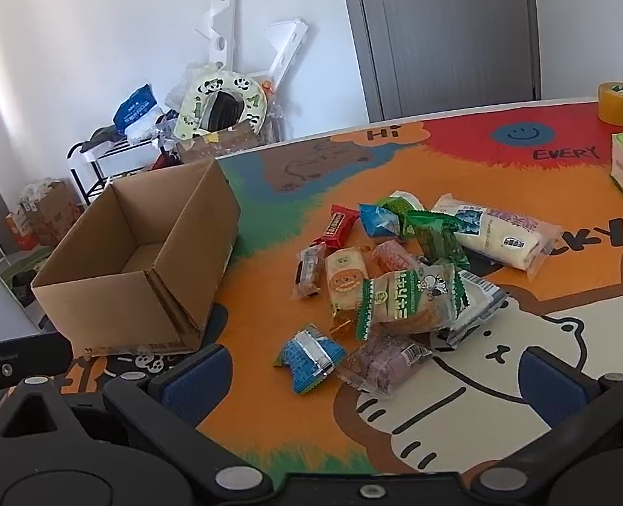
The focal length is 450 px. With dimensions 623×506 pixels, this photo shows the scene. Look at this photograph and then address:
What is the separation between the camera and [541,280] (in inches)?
13.75

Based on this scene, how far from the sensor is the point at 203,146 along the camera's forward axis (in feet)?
6.209

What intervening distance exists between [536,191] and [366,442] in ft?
1.113

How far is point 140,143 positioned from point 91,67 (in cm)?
54.3

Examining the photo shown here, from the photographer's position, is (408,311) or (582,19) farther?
(582,19)

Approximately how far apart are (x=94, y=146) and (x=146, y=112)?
33.3cm

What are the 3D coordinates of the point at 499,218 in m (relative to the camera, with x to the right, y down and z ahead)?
(0.166, -0.031, 0.373)

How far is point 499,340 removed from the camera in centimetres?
31.5

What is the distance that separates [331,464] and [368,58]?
6.398 feet

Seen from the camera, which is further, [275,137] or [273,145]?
[275,137]

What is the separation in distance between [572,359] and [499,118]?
467 mm

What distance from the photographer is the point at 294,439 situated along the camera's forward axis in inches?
11.67

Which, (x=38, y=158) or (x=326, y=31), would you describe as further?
(x=38, y=158)

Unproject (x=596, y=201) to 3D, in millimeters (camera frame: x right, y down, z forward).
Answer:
(302, -55, 410)

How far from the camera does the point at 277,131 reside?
205.1cm

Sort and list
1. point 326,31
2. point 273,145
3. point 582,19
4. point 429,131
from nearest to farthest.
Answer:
point 429,131
point 273,145
point 582,19
point 326,31

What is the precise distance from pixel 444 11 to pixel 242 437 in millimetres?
1976

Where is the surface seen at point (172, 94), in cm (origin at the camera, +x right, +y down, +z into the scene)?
(-61.3, -66.7, 178.3)

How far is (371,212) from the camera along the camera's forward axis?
44.7 centimetres

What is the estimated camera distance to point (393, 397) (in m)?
0.303

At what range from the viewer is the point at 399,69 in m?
1.929

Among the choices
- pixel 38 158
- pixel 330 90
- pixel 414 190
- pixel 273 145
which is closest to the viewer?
pixel 414 190

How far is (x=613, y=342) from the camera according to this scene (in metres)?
0.276
